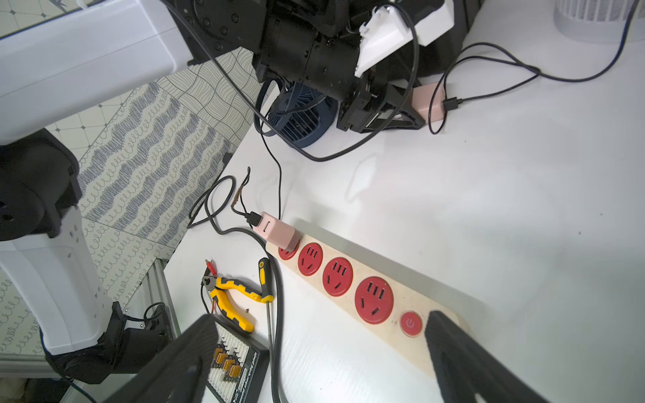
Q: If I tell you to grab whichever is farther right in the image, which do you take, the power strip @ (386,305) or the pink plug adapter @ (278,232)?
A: The power strip.
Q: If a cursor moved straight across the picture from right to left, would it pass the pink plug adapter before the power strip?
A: No.
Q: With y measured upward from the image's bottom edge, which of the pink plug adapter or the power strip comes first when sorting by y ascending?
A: The power strip.
